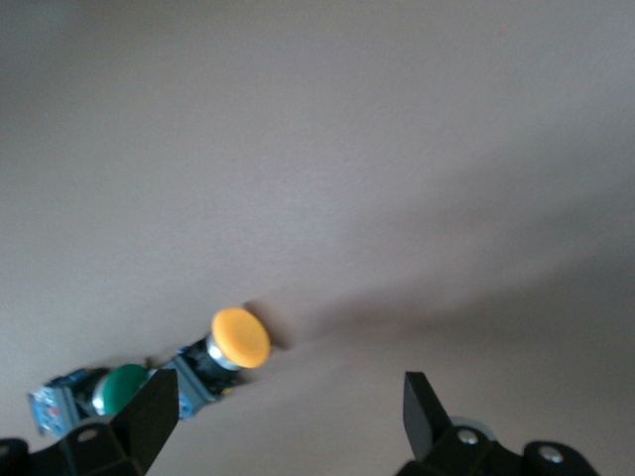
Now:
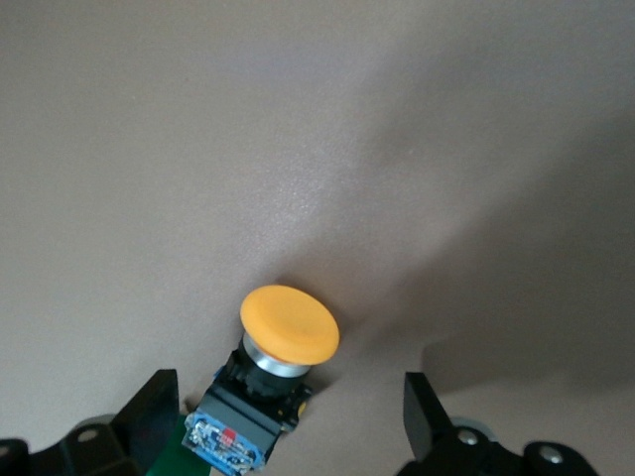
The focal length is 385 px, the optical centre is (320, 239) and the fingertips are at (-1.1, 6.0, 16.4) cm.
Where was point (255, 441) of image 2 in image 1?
[191, 401]
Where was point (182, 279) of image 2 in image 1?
[177, 280]
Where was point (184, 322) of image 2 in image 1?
[168, 307]
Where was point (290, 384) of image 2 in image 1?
[226, 374]
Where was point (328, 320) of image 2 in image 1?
[264, 342]
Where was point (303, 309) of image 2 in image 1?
[250, 332]
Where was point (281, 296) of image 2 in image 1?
[240, 318]
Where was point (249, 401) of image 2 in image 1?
[197, 374]
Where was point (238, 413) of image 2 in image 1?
[187, 379]
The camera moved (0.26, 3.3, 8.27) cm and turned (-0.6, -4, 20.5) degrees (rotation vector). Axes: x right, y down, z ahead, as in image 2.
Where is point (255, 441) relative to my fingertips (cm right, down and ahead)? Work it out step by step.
In image 1: (191, 401)
Lens distortion: small
With the camera's turn undone = (191, 401) rotated by (0.6, 4, -20.5) degrees = (283, 423)
Disparity in x = 283 - 255 = 28 px
Pixels from centre = 283 - 320 = -37 px
Depth = (focal length * move right - pixels from centre * move ahead) / disparity = (385 * 0.26 - (-37) * 8.27) / 28 = (100.1 - (-305.99)) / 28 = 406.09 / 28 = 14.5 cm
Right of the camera = (x - centre x) * depth / focal length = (255 - 320) * 14.5 / 385 = -2.4 cm
Down from the camera = (y - centre y) * depth / focal length = (441 - 239) * 14.5 / 385 = 7.6 cm
Offset = (right, down, depth) - fingertips = (-2.4, 7.6, 14.5) - (-1.1, 6.0, 16.4) = (-1.3, 1.6, -1.9) cm
Would closing now pinch that exact spot? maybe
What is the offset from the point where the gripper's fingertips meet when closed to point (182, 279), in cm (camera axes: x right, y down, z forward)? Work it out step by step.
In image 1: (177, 280)
Lens distortion: small
With the camera's turn undone = (177, 280) rotated by (0.6, 4, -20.5) degrees = (228, 317)
Disparity in x = 228 - 182 = 46 px
Pixels from centre = 228 - 320 = -92 px
Depth = (focal length * move right - pixels from centre * move ahead) / disparity = (385 * 0.26 - (-92) * 8.27) / 46 = (100.1 - (-760.84)) / 46 = 860.94 / 46 = 18.7 cm
Right of the camera = (x - centre x) * depth / focal length = (182 - 320) * 18.7 / 385 = -6.7 cm
Down from the camera = (y - centre y) * depth / focal length = (279 - 239) * 18.7 / 385 = 1.9 cm
Offset = (right, down, depth) - fingertips = (-6.7, 1.9, 18.7) - (-1.1, 6.0, 16.4) = (-5.6, -4.1, 2.3) cm
Would closing now pinch that exact spot? no
